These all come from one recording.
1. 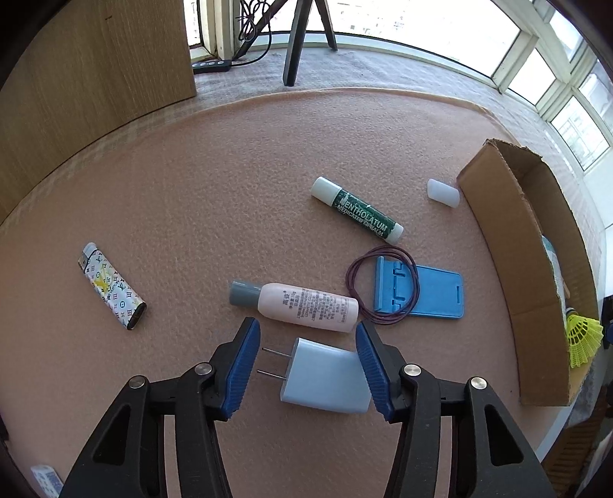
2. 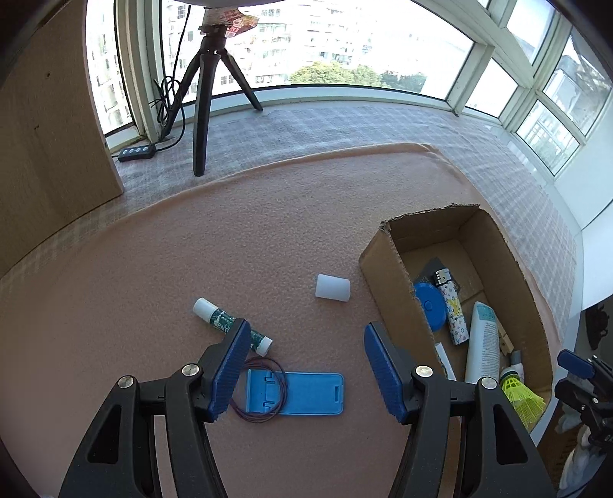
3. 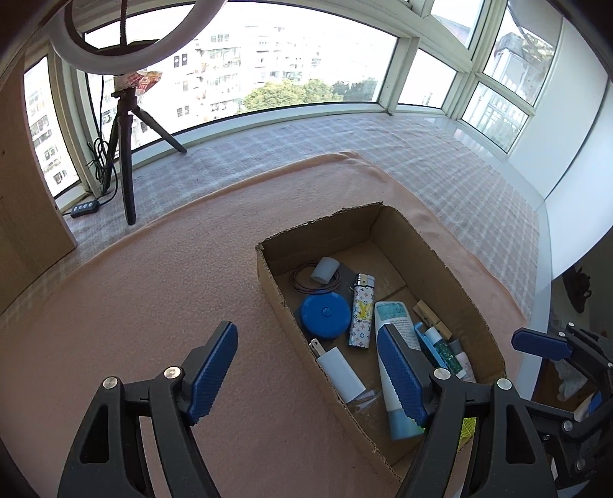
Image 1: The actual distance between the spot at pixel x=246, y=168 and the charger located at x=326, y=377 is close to 165 millimetres.
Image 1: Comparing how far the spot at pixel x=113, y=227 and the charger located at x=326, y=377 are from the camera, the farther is the spot at pixel x=113, y=227.
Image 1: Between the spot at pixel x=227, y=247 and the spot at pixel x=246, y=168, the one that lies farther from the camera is the spot at pixel x=246, y=168.
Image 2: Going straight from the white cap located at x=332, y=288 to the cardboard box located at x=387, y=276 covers 52 millimetres.
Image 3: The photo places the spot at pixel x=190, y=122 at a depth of 410 millimetres.
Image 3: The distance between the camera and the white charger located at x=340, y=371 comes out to 189 millimetres.
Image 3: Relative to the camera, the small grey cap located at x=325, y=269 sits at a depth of 267 millimetres.
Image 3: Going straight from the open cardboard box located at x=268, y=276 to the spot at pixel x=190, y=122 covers 444 millimetres.
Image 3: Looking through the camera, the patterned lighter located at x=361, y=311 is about 245 millimetres away.
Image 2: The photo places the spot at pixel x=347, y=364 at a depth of 194 millimetres.
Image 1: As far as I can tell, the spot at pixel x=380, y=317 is 150 millimetres from the camera.
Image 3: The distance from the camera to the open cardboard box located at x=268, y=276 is 201 millimetres.
